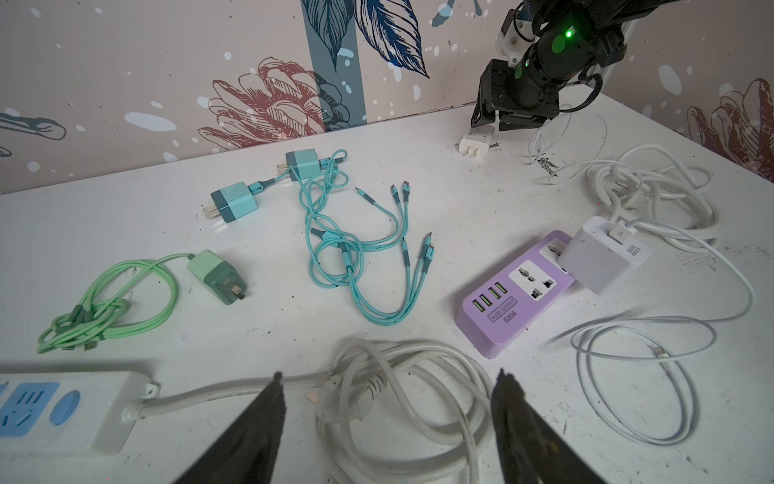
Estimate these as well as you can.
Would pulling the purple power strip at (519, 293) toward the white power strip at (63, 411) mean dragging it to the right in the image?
no
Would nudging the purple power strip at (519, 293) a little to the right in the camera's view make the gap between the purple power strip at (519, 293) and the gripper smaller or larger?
larger
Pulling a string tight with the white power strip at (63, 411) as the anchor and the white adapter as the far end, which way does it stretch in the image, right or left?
right
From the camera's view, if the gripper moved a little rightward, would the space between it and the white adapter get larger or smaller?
smaller
